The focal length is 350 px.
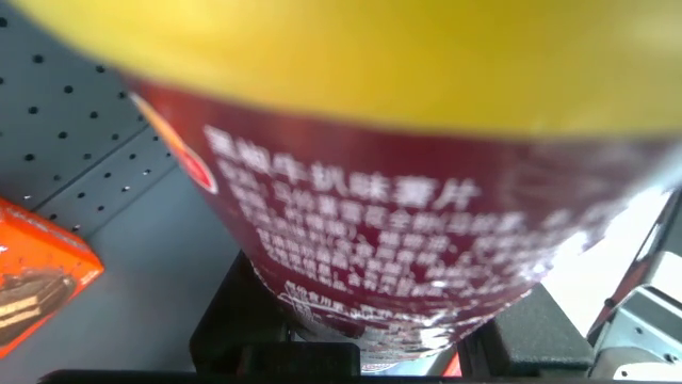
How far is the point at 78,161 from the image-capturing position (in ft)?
0.882

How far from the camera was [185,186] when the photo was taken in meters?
0.341

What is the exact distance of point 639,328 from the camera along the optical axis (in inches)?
15.20

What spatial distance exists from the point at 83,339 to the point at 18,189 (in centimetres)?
13.4

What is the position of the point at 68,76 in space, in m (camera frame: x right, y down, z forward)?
(-0.183, -0.081, 0.232)

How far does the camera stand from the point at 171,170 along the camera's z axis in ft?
1.085

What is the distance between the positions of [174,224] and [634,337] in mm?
507

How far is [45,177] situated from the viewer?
0.845 ft

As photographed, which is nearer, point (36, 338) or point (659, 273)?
point (36, 338)

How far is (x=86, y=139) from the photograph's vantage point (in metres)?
0.264

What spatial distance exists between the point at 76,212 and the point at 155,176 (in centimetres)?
6.7

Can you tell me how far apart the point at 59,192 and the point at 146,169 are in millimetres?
66

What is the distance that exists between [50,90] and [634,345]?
1.938 ft

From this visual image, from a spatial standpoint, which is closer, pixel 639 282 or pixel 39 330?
pixel 39 330

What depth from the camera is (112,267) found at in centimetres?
30.5

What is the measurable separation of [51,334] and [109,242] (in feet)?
0.265

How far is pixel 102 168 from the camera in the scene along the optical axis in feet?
0.935

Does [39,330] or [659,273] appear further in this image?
[659,273]

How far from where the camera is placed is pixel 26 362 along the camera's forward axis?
10.51 inches

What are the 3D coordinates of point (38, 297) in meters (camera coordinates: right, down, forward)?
(-0.229, 0.076, 0.262)

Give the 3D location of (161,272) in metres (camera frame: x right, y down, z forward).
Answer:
(-0.168, 0.071, 0.326)
